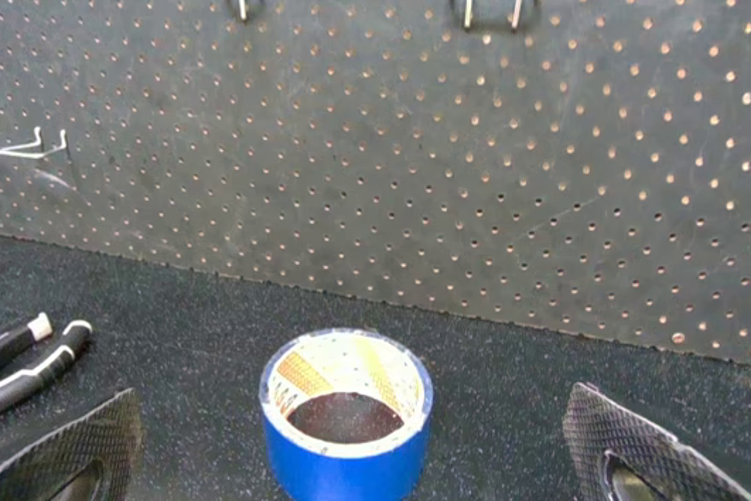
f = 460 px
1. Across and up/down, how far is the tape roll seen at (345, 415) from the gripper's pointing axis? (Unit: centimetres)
Left by 0.8 centimeters, down by 15.3 centimeters
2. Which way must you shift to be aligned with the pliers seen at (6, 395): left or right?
Left
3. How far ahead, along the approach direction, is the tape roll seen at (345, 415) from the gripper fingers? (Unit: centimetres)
About 13.2 centimeters
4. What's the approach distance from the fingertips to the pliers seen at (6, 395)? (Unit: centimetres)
About 13.2 centimeters
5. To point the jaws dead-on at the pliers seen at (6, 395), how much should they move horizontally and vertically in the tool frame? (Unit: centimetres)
Left by 21.9 centimeters, down by 14.1 centimeters
